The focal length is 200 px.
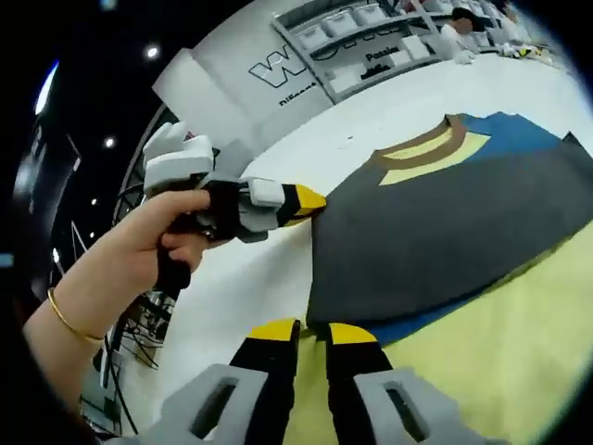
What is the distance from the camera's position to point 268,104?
2052 mm

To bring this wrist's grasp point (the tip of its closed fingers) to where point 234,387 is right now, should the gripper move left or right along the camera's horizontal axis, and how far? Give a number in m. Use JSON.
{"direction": "left", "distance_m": 0.038}

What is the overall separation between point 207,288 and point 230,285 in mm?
81

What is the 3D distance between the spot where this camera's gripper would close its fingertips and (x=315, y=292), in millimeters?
20

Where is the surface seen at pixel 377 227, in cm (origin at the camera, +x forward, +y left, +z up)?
(15.2, -5.7, 0.4)

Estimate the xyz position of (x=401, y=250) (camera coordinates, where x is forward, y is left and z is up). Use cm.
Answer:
(12.5, -6.5, -1.3)

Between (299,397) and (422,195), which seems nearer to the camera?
(299,397)

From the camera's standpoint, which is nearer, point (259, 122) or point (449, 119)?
point (449, 119)

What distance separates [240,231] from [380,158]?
0.18m

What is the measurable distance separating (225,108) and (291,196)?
7.879 feet

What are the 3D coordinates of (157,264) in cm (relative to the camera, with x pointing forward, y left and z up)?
(11.2, 11.2, -2.4)

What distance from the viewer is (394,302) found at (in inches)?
4.09

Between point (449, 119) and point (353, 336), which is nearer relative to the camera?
point (353, 336)

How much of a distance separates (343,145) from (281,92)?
230.6 cm

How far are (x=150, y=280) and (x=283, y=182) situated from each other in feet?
1.08

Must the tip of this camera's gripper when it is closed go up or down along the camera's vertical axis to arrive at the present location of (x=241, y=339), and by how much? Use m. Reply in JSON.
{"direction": "down", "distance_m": 0.054}

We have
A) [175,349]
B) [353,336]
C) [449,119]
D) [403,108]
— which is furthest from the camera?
[403,108]

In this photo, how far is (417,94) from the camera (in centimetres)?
32.6

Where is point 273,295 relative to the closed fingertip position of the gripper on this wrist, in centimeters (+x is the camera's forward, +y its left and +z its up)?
(5.8, 4.5, -0.7)

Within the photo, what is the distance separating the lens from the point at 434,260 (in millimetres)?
105

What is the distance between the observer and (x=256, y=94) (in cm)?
195.0

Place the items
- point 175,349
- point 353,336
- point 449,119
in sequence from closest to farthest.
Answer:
1. point 353,336
2. point 449,119
3. point 175,349

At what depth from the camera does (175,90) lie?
5.123ft

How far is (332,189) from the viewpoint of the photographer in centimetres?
25.2

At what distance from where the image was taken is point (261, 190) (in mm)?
148

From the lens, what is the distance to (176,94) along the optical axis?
5.236ft

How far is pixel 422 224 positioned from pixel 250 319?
0.18 meters
